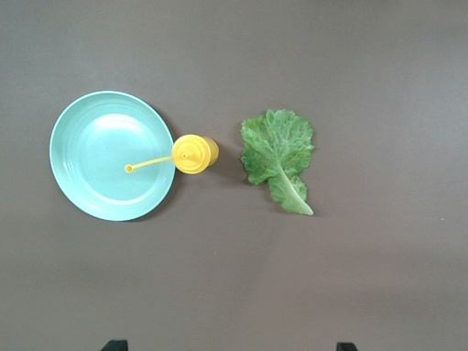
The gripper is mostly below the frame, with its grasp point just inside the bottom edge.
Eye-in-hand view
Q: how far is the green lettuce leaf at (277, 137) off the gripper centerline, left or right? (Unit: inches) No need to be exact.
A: Right 2 in.
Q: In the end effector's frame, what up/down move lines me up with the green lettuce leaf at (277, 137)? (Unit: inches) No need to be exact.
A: Up 6 in.
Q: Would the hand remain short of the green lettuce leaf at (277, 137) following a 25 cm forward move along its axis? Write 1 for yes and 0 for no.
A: 1
